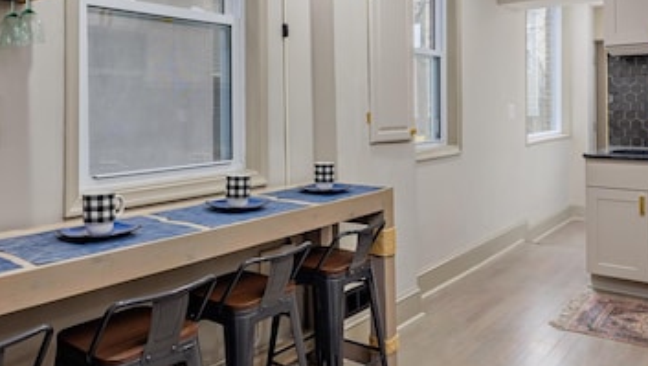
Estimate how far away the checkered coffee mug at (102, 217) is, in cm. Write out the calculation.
Opposite edges: (102, 192), (102, 235)
Real size ≈ 12.9 cm
Size in the image = 235 - 192 = 43 px
Focal length ≈ 600 px
Depth = focal length * real size / size in the image = 600 * 12.9 / 43 = 180.0 cm
